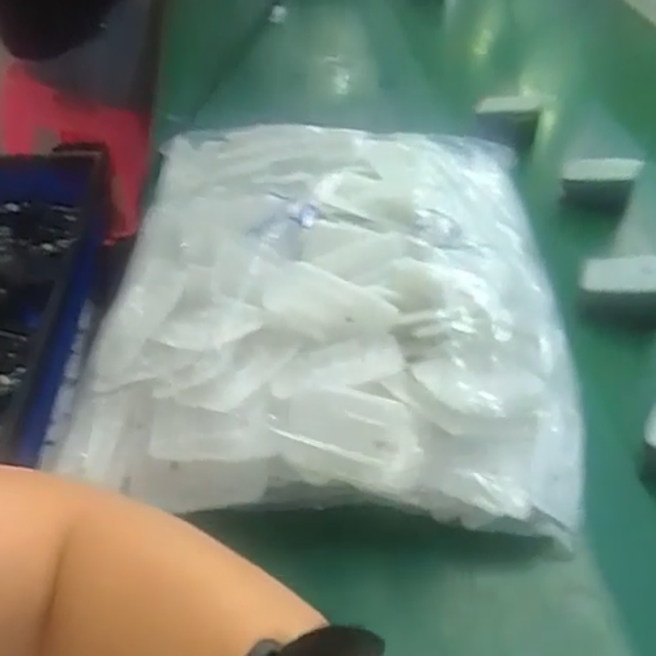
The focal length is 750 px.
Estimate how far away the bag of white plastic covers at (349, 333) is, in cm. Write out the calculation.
Edge pixels: (53, 464), (582, 460)
Real span: about 32.6 cm
Apparent span = sqrt((582 - 53)^2 + (464 - 460)^2) = 529 px
Depth = focal length * real span / apparent span = 750 * 32.6 / 529 = 46.2 cm
